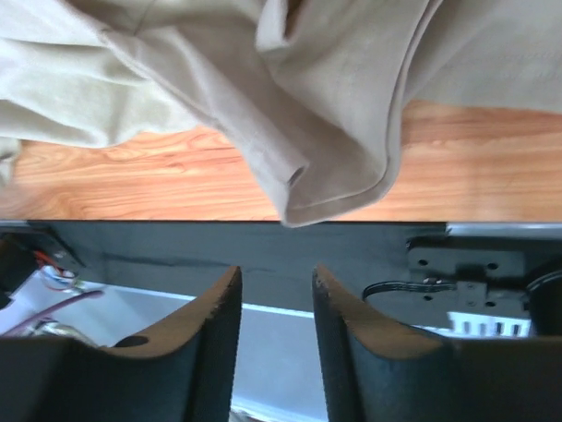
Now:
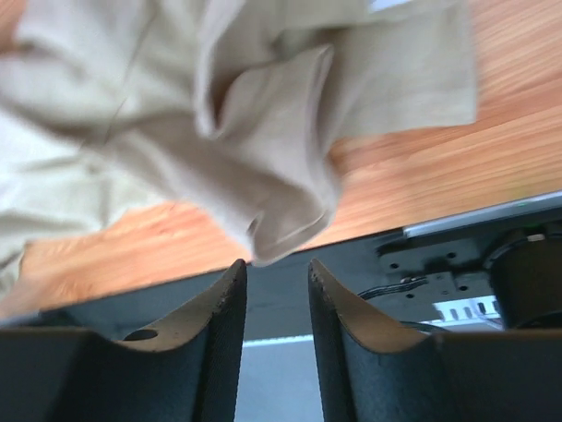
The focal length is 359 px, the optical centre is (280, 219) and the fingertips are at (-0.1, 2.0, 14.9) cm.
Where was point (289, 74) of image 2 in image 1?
out of view
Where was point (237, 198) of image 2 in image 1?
[283, 137]
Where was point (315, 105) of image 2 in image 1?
[418, 40]
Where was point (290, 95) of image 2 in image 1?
[386, 20]
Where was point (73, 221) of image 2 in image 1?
[77, 129]
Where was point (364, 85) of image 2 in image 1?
[475, 34]
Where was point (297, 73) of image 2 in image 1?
out of view
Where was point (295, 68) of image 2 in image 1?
out of view
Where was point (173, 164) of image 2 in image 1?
[211, 79]
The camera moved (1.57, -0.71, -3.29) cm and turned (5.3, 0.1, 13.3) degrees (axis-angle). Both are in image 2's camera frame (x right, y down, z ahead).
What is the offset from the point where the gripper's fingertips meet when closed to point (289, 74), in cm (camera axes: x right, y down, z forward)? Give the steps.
Same point in image 1: out of view, so can't triangulate
Depth ≈ 15.5 cm
Right of the camera = (x - centre x) · depth / focal length = (289 - 280) · 15.5 / 359 = 0.4 cm
Down from the camera = (y - centre y) · depth / focal length = (74 - 219) · 15.5 / 359 = -6.3 cm
Offset = (right, down, depth) - fingertips = (0.4, -6.3, 15.5) - (-0.1, 2.0, 14.9) = (0.5, -8.3, 0.6) cm
If I closed now, would that point be between the fingertips? no
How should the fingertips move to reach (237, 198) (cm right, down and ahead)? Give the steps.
Same point in image 1: (283, 137)
Lens distortion: small
Without the rotation = (283, 137) rotated by (-5.3, -0.1, -13.3) degrees = (267, 173)
Disparity in x = 267 - 237 = 30 px
Pixels from centre = 267 - 280 = -13 px
Depth = (focal length · move right - pixels from centre · move ahead) / disparity = (359 · 1.57 - (-13) · (-3.29)) / 30 = (563.63 - 42.77) / 30 = 520.86 / 30 = 17.4 cm
Right of the camera = (x - centre x) · depth / focal length = (237 - 280) · 17.4 / 359 = -2.1 cm
Down from the camera = (y - centre y) · depth / focal length = (198 - 219) · 17.4 / 359 = -1.0 cm
Offset = (right, down, depth) - fingertips = (-2.1, -1.0, 17.4) - (-0.1, 2.0, 14.9) = (-2.0, -3.0, 2.5) cm
If I closed now, would that point be between the fingertips? no
